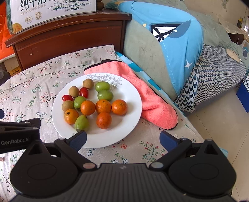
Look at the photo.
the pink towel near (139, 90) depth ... 0.286 m.
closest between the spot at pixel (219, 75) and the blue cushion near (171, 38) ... The blue cushion near (171, 38).
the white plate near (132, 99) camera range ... 0.263 m.
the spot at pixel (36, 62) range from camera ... 0.339 m.
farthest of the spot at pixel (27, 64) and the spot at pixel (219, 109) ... The spot at pixel (219, 109).
